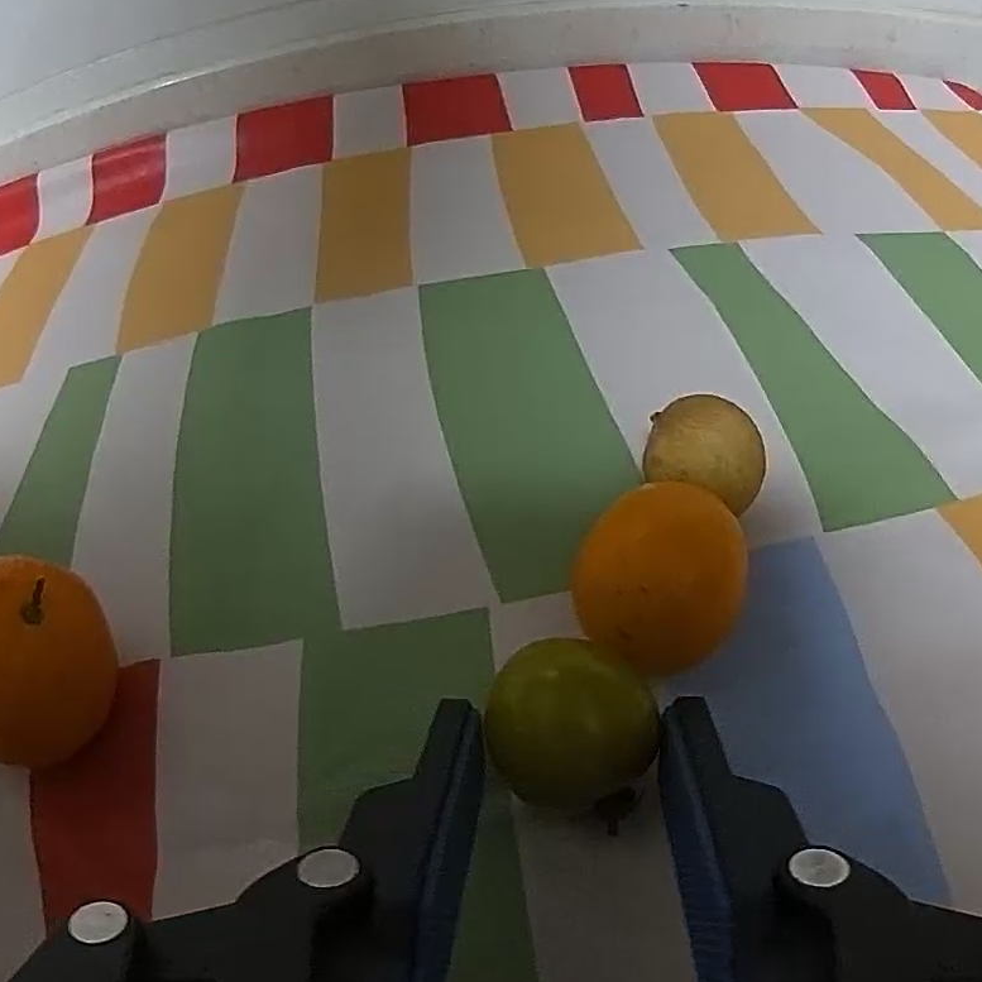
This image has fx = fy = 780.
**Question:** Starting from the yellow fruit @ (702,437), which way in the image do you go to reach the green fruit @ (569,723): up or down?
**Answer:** down

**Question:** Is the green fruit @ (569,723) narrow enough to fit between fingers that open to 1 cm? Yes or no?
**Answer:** No.

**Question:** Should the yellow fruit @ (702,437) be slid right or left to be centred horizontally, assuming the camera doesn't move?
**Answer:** left

